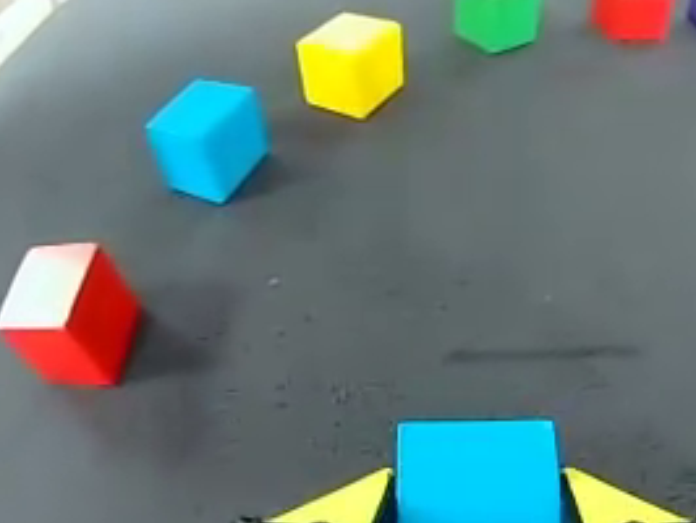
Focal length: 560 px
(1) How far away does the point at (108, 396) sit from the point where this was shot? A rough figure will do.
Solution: I'd say 0.15m.
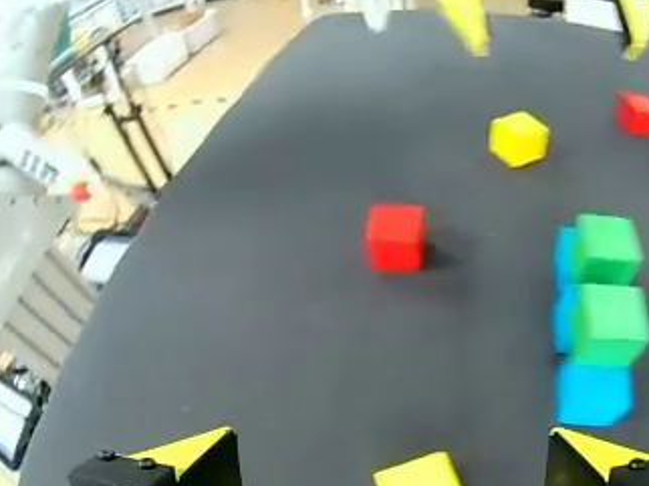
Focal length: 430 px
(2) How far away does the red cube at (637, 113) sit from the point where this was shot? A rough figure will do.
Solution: I'd say 0.30m.
